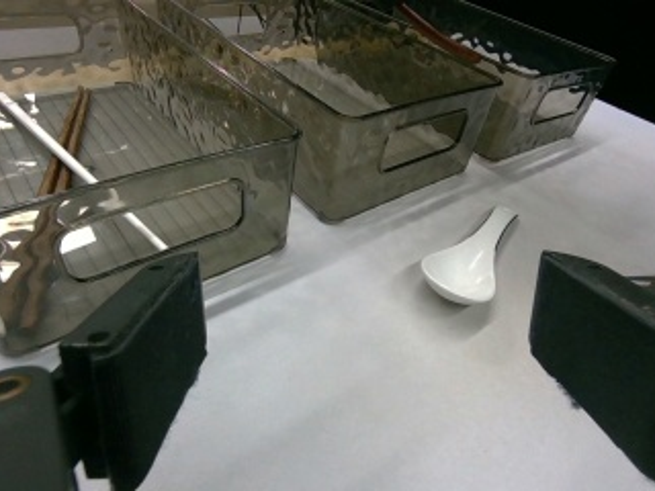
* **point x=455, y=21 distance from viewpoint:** 51.9 cm.
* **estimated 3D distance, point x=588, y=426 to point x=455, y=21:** 47.1 cm.
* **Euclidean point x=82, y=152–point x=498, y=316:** 29.5 cm.
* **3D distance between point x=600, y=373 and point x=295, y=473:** 13.1 cm.
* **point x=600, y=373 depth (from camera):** 7.7 cm.
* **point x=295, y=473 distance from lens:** 17.2 cm.
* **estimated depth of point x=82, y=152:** 31.3 cm.
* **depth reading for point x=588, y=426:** 20.4 cm.
